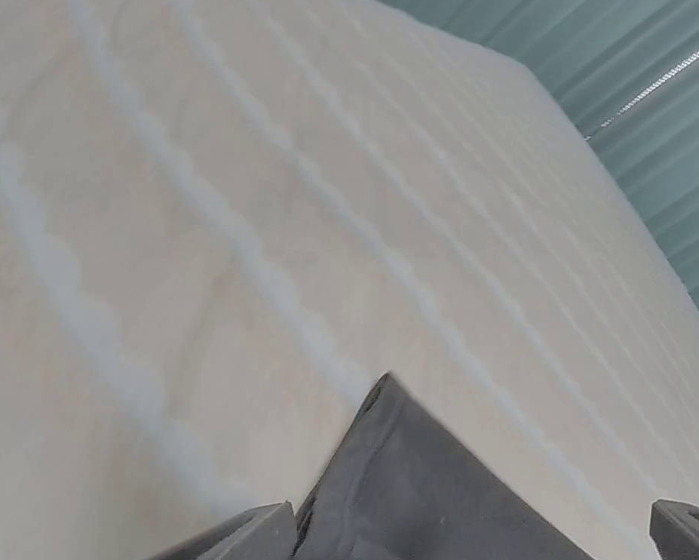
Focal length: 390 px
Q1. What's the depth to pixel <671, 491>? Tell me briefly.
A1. The camera is 27.9 cm from pixel <671, 491>.

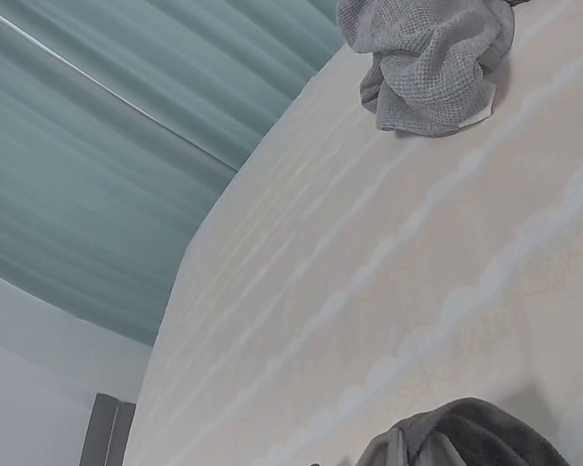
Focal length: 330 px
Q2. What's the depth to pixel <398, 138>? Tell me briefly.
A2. The camera is 27.8 cm from pixel <398, 138>.

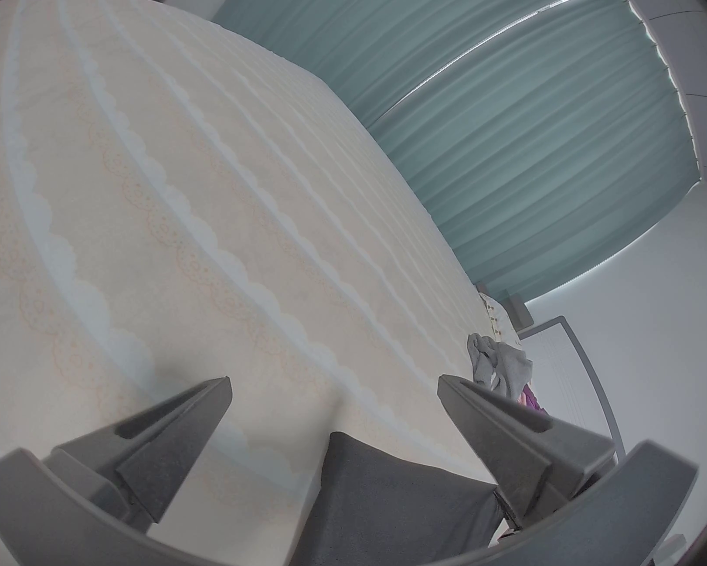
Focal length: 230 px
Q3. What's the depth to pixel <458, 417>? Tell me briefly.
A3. The camera is 7.8 cm from pixel <458, 417>.

